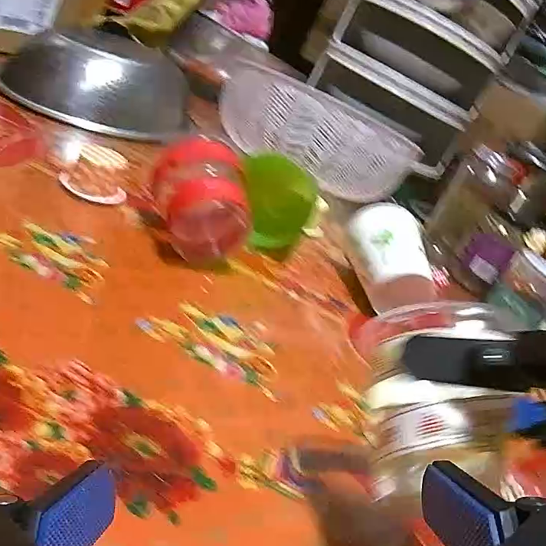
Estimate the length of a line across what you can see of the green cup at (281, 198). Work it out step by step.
Physical size ≈ 7.5 cm
Edges: (276, 153), (287, 246)
Size in pixels = √((287 - 276)² + (246 - 153)²) = 94 px
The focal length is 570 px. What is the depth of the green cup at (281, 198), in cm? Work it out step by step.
Distance = focal length · physical size / size in pixels = 570 · 7.5 / 94 = 45.5 cm
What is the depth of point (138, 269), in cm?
35.1
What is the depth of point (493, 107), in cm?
103.6
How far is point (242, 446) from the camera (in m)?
0.270
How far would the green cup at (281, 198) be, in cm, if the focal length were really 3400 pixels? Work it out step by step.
Distance = focal length · physical size / size in pixels = 3400 · 7.5 / 94 = 271.3 cm
